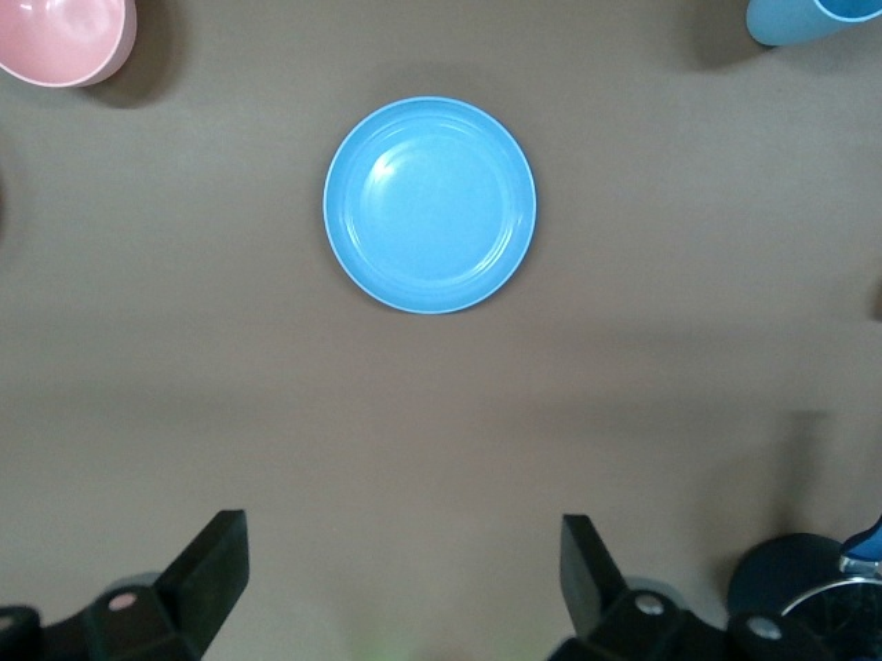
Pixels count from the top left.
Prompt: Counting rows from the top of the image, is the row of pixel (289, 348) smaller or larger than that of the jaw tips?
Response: The row number is smaller for pixel (289, 348).

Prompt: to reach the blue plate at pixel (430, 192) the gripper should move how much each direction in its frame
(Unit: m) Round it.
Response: Estimate: 0.00 meters to the right, 0.15 meters up and 0.37 meters forward.

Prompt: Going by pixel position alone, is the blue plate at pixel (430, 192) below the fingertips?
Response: No.

